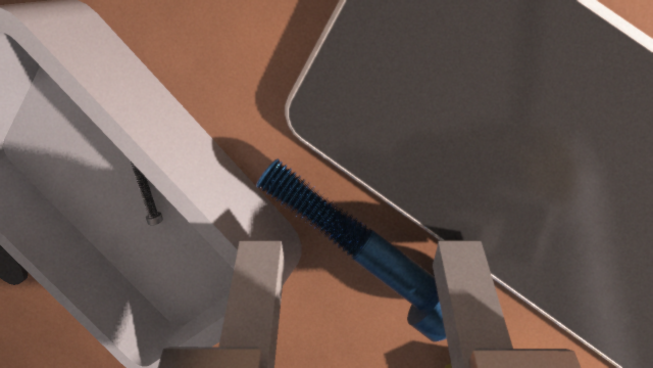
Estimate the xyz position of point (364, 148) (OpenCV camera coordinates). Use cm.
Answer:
(1.1, -1.1, 13.4)

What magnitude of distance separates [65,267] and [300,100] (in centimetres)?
13.7

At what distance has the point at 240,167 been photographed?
163 mm

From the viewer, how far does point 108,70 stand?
14.5 centimetres

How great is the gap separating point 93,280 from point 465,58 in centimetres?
18.1

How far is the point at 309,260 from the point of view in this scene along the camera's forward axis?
17.1cm

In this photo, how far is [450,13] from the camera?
11.0 cm

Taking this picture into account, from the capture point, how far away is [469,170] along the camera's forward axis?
12.5 cm

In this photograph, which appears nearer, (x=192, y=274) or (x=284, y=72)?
(x=284, y=72)

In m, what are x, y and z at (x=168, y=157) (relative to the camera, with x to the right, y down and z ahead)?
(-0.050, -0.008, 0.143)

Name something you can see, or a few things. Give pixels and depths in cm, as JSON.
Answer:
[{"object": "phone", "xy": [503, 144], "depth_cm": 11.9}, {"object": "bolt", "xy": [362, 247], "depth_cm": 13.9}, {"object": "key", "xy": [11, 269], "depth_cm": 24.3}, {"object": "tray", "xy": [97, 195], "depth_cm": 19.2}]

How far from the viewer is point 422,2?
0.364ft

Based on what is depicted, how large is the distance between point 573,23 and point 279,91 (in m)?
0.084

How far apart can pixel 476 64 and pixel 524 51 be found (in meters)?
0.011

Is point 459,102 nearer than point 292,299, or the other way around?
point 459,102

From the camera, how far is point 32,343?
10.98 inches

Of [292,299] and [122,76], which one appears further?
[292,299]

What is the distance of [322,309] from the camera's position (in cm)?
18.0
